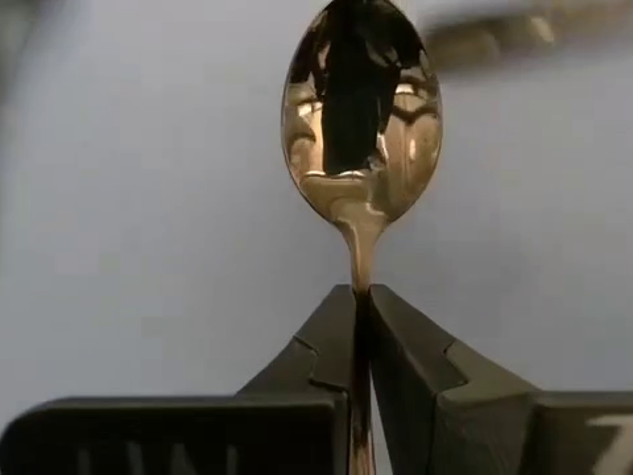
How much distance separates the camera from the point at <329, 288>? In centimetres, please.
I'd say 14.6 centimetres.
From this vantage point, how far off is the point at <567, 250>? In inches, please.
4.9 inches from the camera.
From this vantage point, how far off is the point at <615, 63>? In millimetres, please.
Roughly 124 millimetres.
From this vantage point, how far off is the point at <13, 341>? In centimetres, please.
It's roughly 18.5 centimetres from the lens.
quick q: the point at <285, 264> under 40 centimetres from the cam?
yes
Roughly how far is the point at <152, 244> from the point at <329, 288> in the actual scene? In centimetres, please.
Around 7.2 centimetres, point to point.
